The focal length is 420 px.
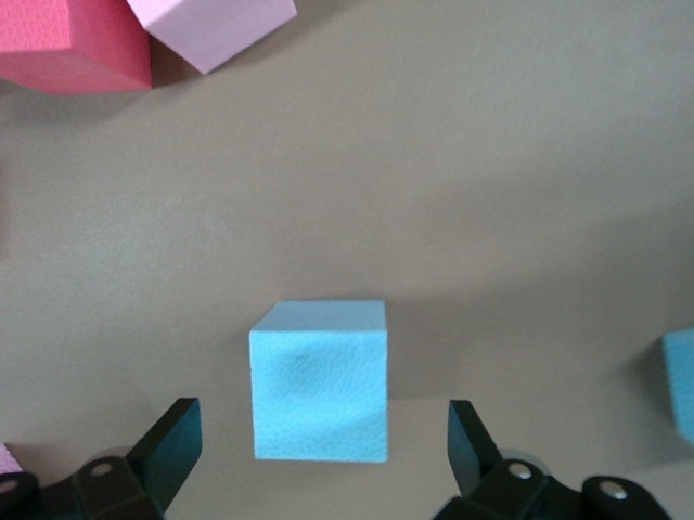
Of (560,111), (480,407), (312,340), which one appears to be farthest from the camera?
(480,407)

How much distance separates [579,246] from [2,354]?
1.119 feet

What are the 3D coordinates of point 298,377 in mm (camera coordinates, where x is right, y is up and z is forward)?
(-22, -48, 177)

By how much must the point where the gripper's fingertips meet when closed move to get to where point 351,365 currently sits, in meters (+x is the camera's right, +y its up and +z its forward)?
(0.011, 0.020, 0.011)

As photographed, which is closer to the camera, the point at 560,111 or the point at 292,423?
the point at 292,423

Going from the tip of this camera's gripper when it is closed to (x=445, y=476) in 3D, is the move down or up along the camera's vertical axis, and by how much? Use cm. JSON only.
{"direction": "down", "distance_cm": 6.2}

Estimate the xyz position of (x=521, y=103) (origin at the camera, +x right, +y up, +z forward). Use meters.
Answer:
(0.089, 0.084, 0.218)

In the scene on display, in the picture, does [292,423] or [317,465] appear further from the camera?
[317,465]

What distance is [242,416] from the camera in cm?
24.8

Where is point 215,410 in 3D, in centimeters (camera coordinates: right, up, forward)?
(-8.0, -8.6, 24.9)

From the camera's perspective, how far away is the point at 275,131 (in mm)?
228

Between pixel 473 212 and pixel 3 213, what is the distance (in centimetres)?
26.7

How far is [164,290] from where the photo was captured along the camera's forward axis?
24.1cm

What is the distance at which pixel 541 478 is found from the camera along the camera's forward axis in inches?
4.01

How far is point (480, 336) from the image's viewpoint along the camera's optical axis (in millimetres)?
234

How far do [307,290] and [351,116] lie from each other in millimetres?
98

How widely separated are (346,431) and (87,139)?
211 mm

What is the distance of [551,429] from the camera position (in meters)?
0.238

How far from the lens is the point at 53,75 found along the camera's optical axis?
0.200 metres

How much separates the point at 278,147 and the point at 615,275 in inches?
7.70

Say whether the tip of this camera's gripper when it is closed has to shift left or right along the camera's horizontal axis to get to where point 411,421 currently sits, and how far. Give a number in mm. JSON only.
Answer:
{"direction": "right", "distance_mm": 46}

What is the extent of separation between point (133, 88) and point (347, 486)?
0.258m

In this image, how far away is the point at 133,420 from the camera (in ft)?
0.828

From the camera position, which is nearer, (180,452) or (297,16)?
(180,452)

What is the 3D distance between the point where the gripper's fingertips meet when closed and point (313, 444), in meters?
0.022

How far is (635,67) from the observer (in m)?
0.213

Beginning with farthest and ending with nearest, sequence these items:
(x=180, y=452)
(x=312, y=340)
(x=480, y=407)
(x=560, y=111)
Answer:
(x=480, y=407), (x=560, y=111), (x=312, y=340), (x=180, y=452)
